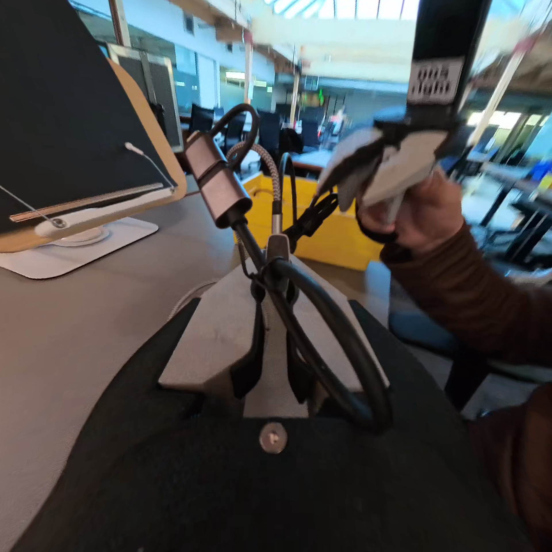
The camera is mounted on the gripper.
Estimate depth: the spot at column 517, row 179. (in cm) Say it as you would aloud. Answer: two hundred twenty-eight centimetres
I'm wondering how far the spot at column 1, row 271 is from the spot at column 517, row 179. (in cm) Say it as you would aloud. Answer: three hundred fifty-one centimetres
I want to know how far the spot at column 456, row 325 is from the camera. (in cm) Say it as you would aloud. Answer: thirty-three centimetres
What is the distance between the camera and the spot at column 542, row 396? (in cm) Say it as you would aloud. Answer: twenty-seven centimetres
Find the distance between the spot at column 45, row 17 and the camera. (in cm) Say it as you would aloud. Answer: thirty-two centimetres
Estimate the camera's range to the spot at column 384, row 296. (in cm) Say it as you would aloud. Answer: thirty-eight centimetres
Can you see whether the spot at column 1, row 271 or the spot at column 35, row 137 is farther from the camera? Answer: the spot at column 1, row 271
